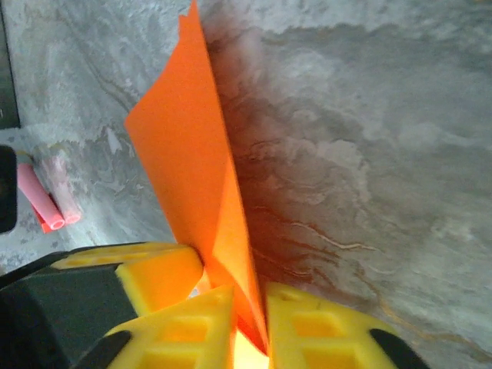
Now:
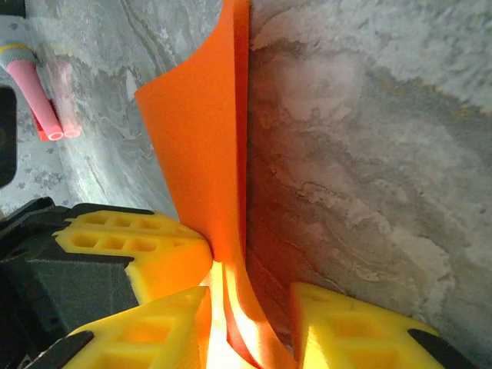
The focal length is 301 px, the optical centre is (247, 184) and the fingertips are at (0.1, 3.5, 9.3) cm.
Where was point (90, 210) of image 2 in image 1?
[84, 249]
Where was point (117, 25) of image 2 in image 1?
[93, 95]
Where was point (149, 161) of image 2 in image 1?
[139, 201]
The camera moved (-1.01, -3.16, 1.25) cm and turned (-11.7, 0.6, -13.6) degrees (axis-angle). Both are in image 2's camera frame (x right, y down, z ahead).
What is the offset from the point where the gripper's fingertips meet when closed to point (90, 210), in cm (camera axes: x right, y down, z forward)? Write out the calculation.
In image 1: (84, 249)
Lens distortion: small
Without the rotation = (84, 249) rotated by (11.7, -0.6, 13.6) degrees = (78, 147)
Shift in y = 147 - 210 = -63 px
Pixels from centre = 147 - 184 = -37 px
Depth = (focal length · move down - pixels from centre · move ahead) / shift = (301 · (-3.16) - (-37) · 1.25) / (-63) = (-951.16 - (-46.25)) / (-63) = -904.91 / (-63) = 14.4 cm
Right of the camera = (x - centre x) · depth / focal length = (90 - 247) · 14.4 / 301 = -7.5 cm
Down from the camera = (y - centre y) · depth / focal length = (210 - 184) · 14.4 / 301 = 1.2 cm
From the fingertips = (right, down, depth) - fingertips = (-7.5, 1.2, 14.4) - (0.1, 3.5, 9.3) = (-7.6, -2.3, 5.1) cm
Is that point where the fingertips would close? no
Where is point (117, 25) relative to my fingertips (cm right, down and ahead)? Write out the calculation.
In image 1: (93, 95)
Lens distortion: small
Without the rotation = (93, 95) rotated by (11.7, -0.6, 13.6) degrees = (109, -17)
Shift in y = -17 - 25 = -42 px
Pixels from centre = -17 - 184 = -201 px
Depth = (focal length · move down - pixels from centre · move ahead) / shift = (301 · (-3.16) - (-201) · 1.25) / (-42) = (-951.16 - (-251.25)) / (-42) = -699.91 / (-42) = 16.7 cm
Right of the camera = (x - centre x) · depth / focal length = (117 - 247) · 16.7 / 301 = -7.2 cm
Down from the camera = (y - centre y) · depth / focal length = (25 - 184) · 16.7 / 301 = -8.8 cm
From the fingertips = (right, down, depth) - fingertips = (-7.2, -8.8, 16.7) - (0.1, 3.5, 9.3) = (-7.3, -12.3, 7.4) cm
Is that point where the fingertips would close? no
